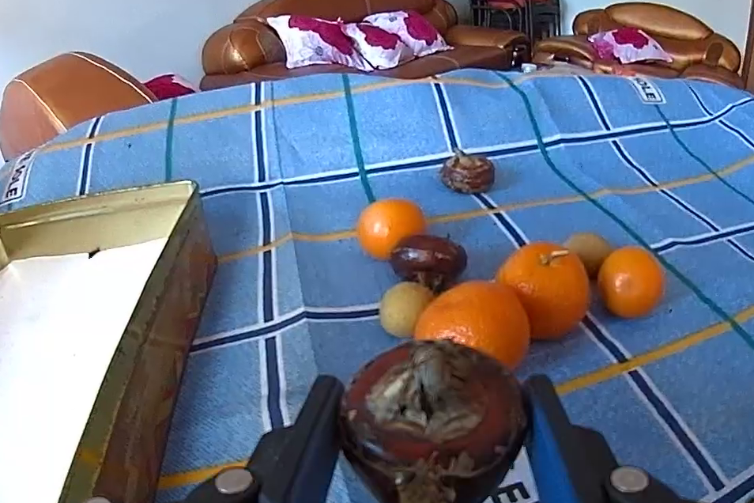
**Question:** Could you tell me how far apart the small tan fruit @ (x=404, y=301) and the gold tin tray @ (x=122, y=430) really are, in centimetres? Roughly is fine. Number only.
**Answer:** 13

